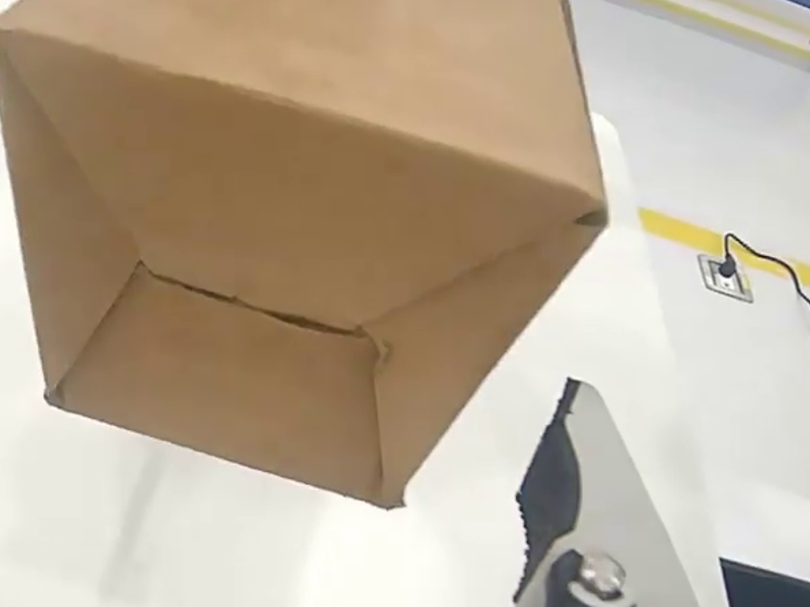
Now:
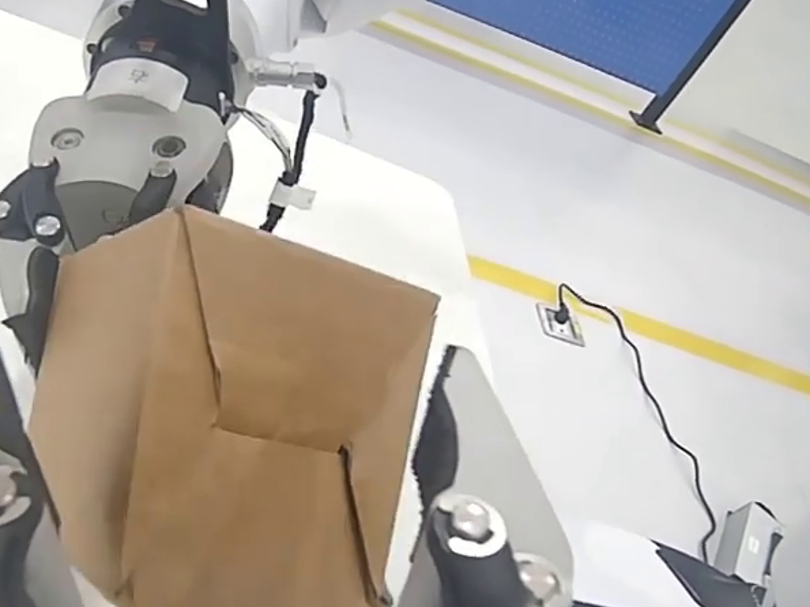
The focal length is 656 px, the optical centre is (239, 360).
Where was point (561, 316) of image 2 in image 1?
[727, 269]
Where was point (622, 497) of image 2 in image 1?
[789, 467]
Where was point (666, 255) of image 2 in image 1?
out of view
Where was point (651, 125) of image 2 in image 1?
out of view
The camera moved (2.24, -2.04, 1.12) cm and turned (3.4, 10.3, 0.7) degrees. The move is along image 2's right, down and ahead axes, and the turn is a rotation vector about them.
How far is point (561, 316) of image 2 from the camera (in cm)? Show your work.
In image 1: (727, 269)
Lens distortion: too large to triangulate
Depth ~ 175.5 cm
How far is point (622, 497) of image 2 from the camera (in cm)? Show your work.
In image 1: (789, 467)
Lens distortion: too large to triangulate
Depth ~ 136.7 cm
